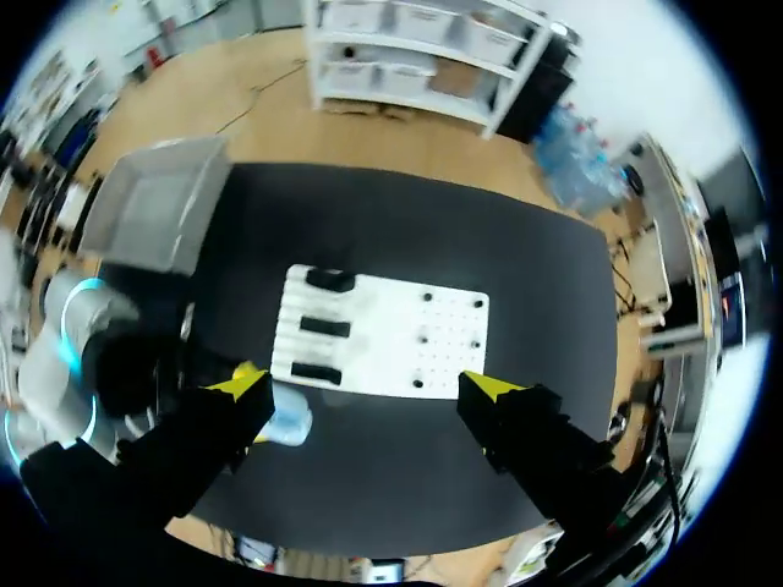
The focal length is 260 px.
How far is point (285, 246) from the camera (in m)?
0.37
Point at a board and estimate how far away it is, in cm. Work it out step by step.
Pixel: (404, 344)
Endpoints: (372, 394), (390, 279)
Apparent size = sqrt((390 - 372)^2 + (394 - 279)^2) = 116 px
Actual size ≈ 15.9 cm
Distance = focal length * actual size / apparent size = 260 * 15.9 / 116 = 35.6 cm
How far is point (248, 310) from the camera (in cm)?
34.1
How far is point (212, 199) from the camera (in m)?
0.36
